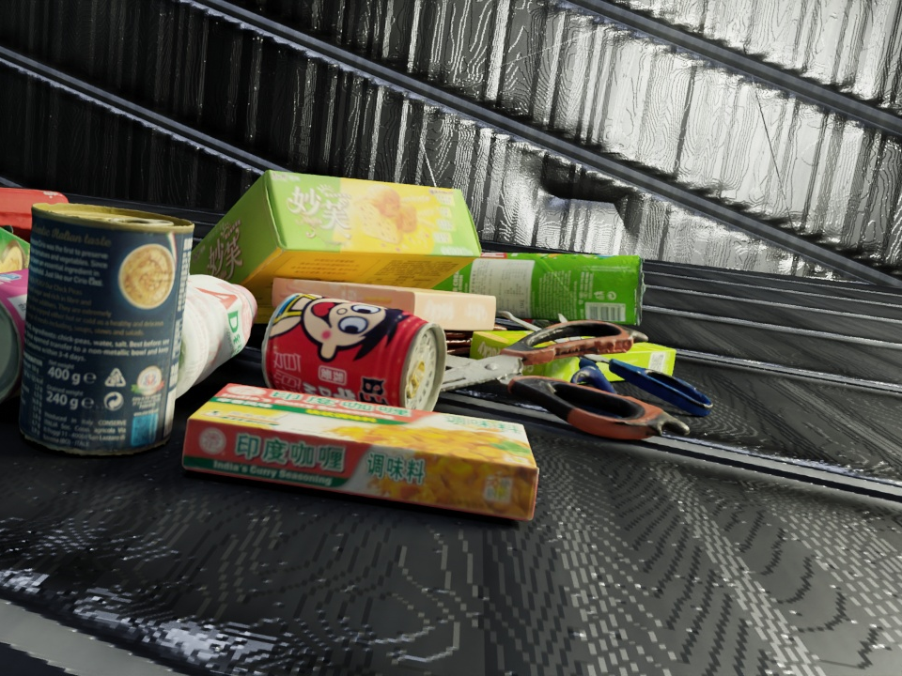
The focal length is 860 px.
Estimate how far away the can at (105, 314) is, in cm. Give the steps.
Edge pixels: (113, 207), (95, 455)
Real size across the line of sight ≈ 12.1 cm
Apparent size = √((113 - 95)² + (455 - 207)²) = 249 px
Distance = focal length × real size / apparent size = 860 × 12.1 / 249 = 41.8 cm
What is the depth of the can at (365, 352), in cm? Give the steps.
Edge pixels: (263, 338), (446, 365)
Real size across the line of sight ≈ 11.0 cm
Apparent size = √((446 - 263)² + (365 - 338)²) = 185 px
Distance = focal length × real size / apparent size = 860 × 11.0 / 185 = 51.1 cm
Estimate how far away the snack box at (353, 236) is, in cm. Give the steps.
Edge pixels: (190, 267), (469, 210)
Real size across the line of sight ≈ 24.9 cm
Apparent size = √((469 - 190)² + (267 - 210)²) = 285 px
Distance = focal length × real size / apparent size = 860 × 24.9 / 285 = 75.1 cm
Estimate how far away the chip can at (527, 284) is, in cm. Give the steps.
Edge pixels: (434, 286), (643, 292)
Real size across the line of sight ≈ 21.2 cm
Apparent size = √((643 - 434)² + (292 - 286)²) = 209 px
Distance = focal length × real size / apparent size = 860 × 21.2 / 209 = 87.2 cm
